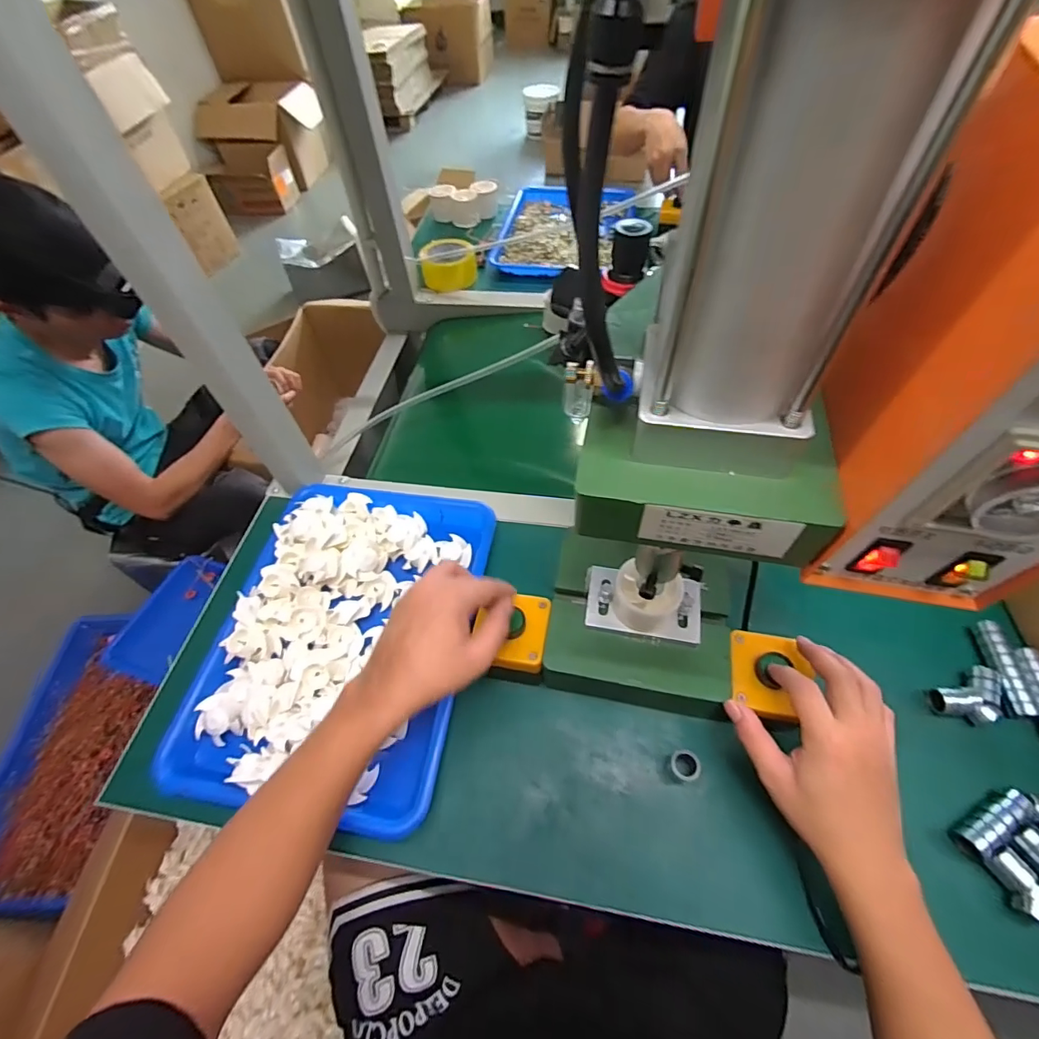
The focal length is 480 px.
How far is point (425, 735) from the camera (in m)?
0.469
